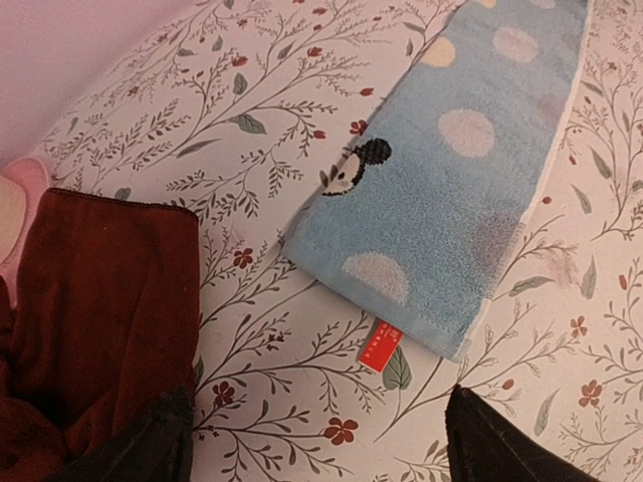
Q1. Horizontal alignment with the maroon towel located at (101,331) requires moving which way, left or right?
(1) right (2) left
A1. 2

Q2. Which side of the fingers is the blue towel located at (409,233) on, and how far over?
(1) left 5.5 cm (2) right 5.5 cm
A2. 2

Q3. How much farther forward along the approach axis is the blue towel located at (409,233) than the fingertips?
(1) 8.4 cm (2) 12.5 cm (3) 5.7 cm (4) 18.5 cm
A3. 2

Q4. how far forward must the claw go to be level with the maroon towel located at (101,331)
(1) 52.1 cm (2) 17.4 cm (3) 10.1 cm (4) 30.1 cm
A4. 3

